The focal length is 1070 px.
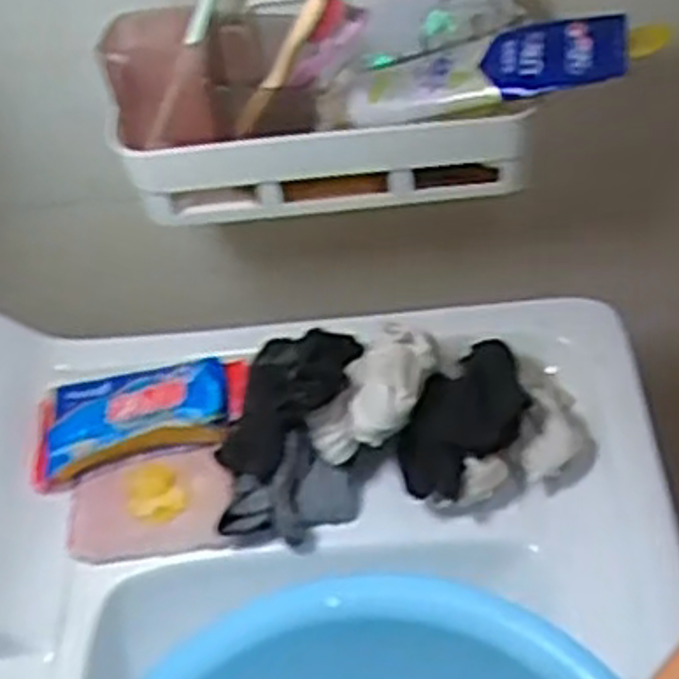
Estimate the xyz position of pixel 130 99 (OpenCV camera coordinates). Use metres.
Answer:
(-0.127, -0.146, 0.645)

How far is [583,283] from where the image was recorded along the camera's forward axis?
88.9 centimetres

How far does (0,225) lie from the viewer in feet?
2.629

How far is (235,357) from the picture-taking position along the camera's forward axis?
75.9 centimetres

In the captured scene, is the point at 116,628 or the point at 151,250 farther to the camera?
the point at 151,250

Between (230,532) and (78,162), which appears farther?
(78,162)

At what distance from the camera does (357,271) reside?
865 millimetres

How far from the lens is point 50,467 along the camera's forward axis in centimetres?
71.2

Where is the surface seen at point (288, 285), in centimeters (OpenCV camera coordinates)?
(-4.1, -4.5, 87.5)

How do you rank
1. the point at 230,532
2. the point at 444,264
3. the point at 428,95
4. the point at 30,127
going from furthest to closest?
the point at 444,264 > the point at 30,127 > the point at 230,532 > the point at 428,95

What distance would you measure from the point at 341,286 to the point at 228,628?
0.352 m

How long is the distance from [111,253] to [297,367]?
250 millimetres

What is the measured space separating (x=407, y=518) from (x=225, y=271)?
26.9 centimetres

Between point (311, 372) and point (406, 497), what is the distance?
10.5 cm

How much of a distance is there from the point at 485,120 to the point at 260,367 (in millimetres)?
206

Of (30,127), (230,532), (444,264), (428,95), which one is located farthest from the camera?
(444,264)

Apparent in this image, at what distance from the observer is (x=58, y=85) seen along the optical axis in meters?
0.753

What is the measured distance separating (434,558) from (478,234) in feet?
0.842

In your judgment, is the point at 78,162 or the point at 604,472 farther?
the point at 78,162

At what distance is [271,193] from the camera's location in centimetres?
64.4

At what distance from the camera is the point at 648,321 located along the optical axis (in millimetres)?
931

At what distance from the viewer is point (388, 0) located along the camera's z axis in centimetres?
64.0

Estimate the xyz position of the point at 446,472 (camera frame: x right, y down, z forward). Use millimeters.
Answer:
(66, 82, 669)
